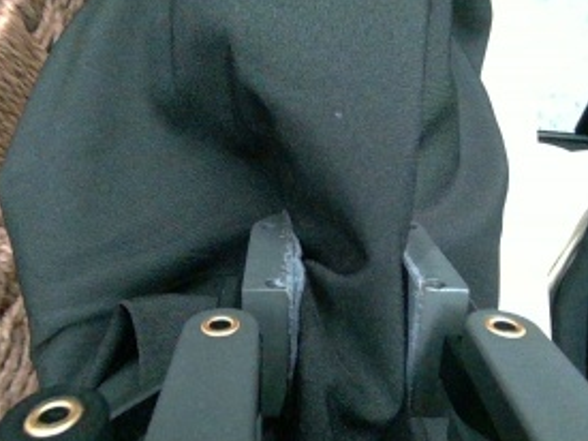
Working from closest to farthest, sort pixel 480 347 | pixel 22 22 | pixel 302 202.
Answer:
pixel 480 347 < pixel 302 202 < pixel 22 22

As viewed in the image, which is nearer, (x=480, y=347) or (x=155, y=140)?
(x=480, y=347)

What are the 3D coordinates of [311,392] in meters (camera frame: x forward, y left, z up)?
(0.083, -0.003, -0.031)

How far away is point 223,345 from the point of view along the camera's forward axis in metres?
0.066

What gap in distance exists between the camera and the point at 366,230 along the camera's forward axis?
0.078 meters

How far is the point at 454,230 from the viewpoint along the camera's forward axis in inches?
4.70

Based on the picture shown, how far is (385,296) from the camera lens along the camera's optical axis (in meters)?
0.078

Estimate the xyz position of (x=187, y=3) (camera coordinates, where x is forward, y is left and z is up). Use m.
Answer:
(0.084, 0.020, 0.040)

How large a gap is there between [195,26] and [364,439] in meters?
0.081

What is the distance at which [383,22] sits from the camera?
8.4cm

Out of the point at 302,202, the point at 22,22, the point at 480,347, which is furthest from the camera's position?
the point at 22,22

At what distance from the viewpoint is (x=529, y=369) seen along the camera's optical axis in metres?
0.060

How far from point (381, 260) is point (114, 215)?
5.9 cm

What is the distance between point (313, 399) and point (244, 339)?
0.96 inches

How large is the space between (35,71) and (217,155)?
119 millimetres

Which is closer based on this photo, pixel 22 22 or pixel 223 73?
pixel 223 73

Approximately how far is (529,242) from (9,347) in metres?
0.252

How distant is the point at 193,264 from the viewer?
10.7 centimetres

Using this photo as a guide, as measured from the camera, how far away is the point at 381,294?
0.078 meters

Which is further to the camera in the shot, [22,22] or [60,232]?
[22,22]

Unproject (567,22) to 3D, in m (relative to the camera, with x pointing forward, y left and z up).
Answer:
(1.189, -0.706, 0.511)

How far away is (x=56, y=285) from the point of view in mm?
98

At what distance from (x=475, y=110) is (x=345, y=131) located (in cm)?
8.3
